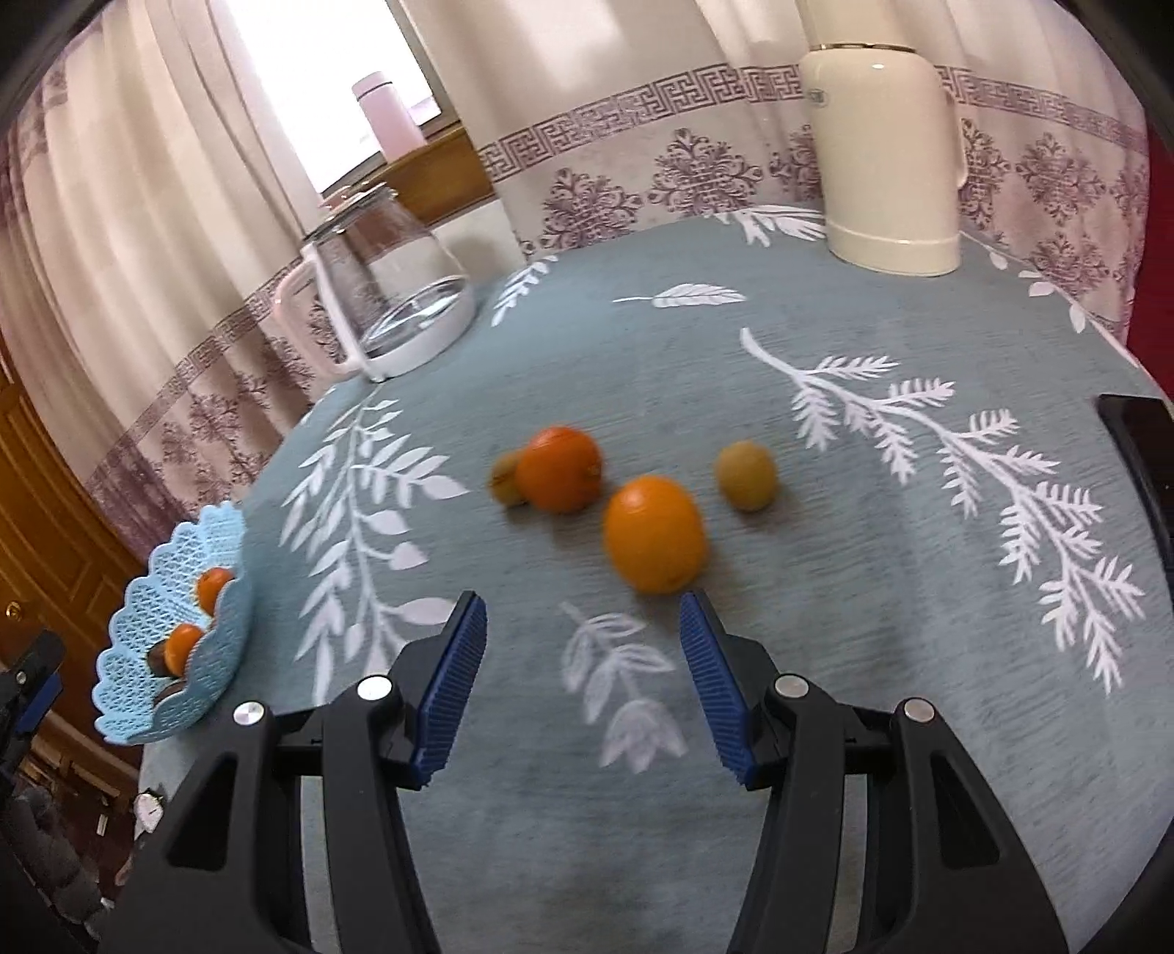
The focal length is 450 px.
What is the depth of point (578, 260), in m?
0.453
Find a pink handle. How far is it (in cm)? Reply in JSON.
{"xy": [291, 319], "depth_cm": 34.8}
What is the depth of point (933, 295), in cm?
22.1
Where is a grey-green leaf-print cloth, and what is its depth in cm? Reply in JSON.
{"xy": [955, 544], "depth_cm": 12.5}
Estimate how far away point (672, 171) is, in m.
0.447
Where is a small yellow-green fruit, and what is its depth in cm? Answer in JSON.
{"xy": [743, 468], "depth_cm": 16.7}
